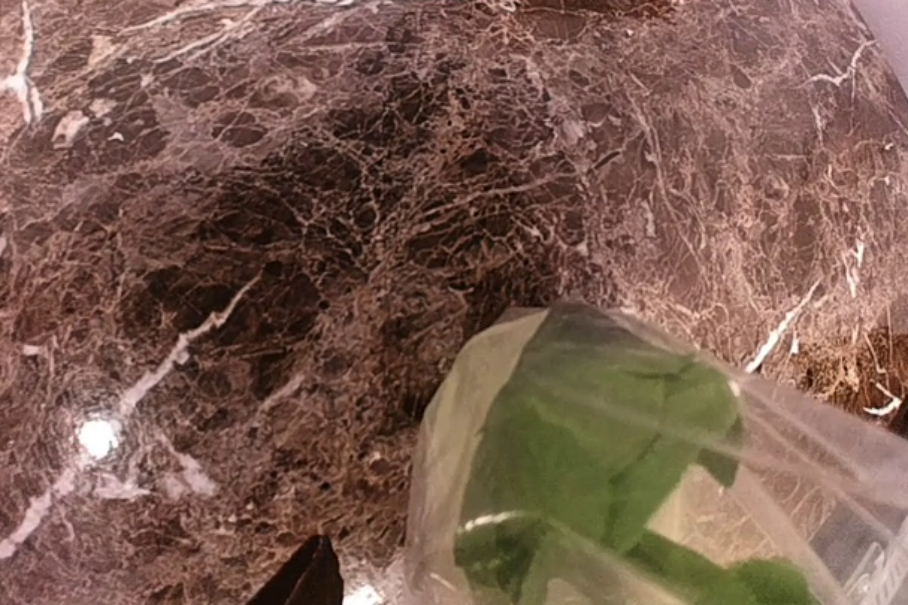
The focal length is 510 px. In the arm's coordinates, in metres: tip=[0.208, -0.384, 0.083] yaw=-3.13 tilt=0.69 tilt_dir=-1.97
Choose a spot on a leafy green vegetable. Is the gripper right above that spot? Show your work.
Leafy green vegetable: at (599, 423)
Going straight down, the gripper lands at: (407, 494)
Error right in the picture ≈ 0.073 m
Error up in the picture ≈ 0.021 m
Picture right, in the arm's axes = (cos(yaw), sin(yaw)) = (cos(-3.13), sin(-3.13)) = (-1.000, -0.012)
Picture up, in the arm's axes = (-sin(yaw), cos(yaw)) = (0.012, -1.000)
Move = error right × picture right + error up × picture up = 0.073 × (-1.000, -0.012) + 0.021 × (0.012, -1.000) = (-0.073, -0.022) m
New position = tip + move = (0.208, -0.384) + (-0.073, -0.022) = (0.135, -0.406) m
Length of the move = √((-0.073)² + (-0.022)²) = 0.076 m
Lined up (within 0.02 m)? 0.076 ≥ 0.02, so no
